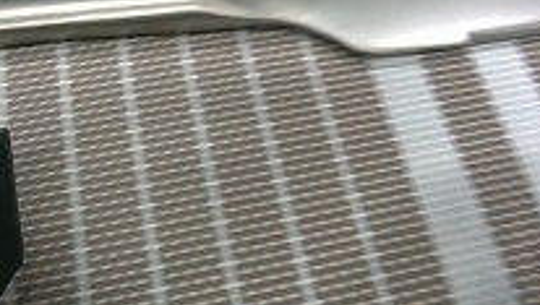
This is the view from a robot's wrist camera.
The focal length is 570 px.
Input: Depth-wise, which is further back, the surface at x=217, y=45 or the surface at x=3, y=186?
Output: The surface at x=217, y=45
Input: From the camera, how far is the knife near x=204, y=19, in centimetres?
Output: 11.8 cm
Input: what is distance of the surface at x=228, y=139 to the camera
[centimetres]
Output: 11.2 cm
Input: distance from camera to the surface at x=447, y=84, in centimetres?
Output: 12.1 cm
